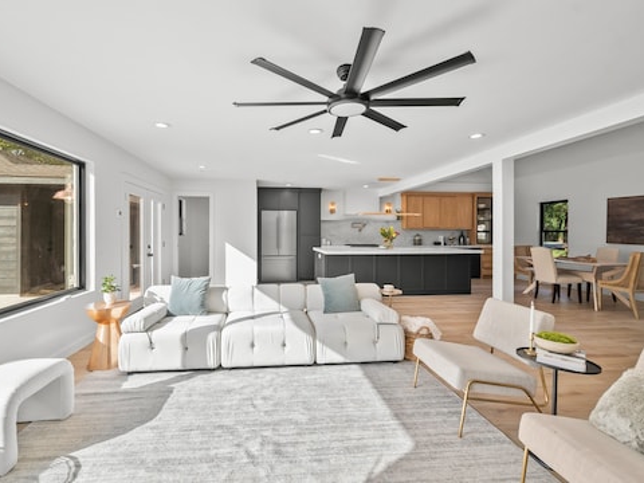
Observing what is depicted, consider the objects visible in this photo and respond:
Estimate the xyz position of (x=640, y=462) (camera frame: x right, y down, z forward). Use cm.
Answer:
(122, 85, 134)

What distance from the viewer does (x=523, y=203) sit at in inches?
354

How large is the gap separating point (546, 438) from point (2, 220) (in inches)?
160

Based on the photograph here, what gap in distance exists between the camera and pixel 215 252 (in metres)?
7.44

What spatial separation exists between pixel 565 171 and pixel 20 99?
9570 mm

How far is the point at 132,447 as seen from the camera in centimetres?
194

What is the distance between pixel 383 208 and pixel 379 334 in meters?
6.56

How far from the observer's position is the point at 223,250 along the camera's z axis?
294 inches

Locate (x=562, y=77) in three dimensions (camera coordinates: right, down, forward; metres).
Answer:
(1.92, -1.32, 2.76)

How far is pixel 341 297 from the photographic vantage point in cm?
367

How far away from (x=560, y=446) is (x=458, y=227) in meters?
8.33

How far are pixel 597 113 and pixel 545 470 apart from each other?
3.46 m

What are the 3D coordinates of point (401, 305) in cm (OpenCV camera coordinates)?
(138, 112, 593)

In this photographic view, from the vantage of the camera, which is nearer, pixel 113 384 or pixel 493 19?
pixel 493 19

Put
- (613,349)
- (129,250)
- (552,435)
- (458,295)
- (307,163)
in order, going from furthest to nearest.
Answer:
(458,295) > (307,163) > (129,250) > (613,349) > (552,435)

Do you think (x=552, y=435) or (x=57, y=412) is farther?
(x=57, y=412)

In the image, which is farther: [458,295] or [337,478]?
[458,295]

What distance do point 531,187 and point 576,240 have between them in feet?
5.80

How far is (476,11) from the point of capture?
188 centimetres

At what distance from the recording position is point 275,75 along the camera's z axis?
2.53m

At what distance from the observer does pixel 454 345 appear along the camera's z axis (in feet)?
8.76

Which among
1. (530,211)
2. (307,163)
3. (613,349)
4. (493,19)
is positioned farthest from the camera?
(530,211)

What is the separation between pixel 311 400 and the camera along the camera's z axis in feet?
8.29
